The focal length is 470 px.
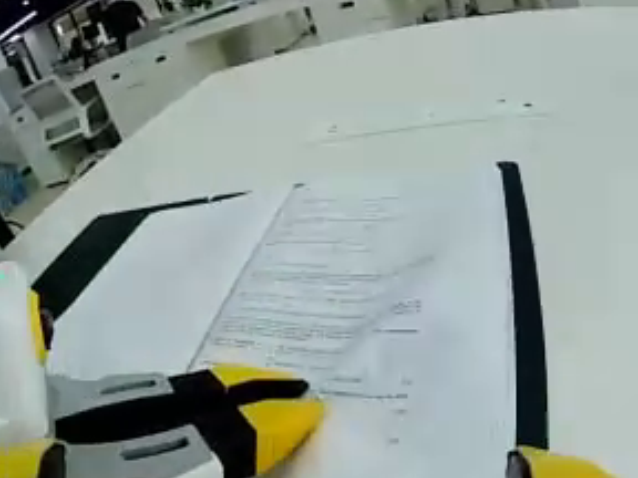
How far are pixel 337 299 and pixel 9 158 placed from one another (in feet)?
13.931

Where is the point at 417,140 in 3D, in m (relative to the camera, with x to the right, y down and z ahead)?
(0.101, -0.100, 0.461)

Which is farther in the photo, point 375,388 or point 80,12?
point 80,12

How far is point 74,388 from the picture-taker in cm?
18.7

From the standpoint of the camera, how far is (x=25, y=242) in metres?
0.576

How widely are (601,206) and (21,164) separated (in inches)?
167.34

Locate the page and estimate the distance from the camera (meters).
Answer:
(371, 313), 0.261 meters

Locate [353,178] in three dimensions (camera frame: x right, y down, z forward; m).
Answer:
(0.030, -0.053, 0.403)

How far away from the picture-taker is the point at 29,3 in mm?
4540

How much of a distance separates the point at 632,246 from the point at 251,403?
248 millimetres

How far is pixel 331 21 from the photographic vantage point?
7.230 feet

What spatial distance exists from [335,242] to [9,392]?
0.243 m

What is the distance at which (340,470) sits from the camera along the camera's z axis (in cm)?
18.2

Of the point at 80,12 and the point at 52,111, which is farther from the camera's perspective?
the point at 80,12

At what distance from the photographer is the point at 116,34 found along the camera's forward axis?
13.665 feet

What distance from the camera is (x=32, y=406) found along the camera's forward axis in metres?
0.119

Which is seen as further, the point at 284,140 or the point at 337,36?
the point at 337,36

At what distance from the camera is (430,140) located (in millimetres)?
451
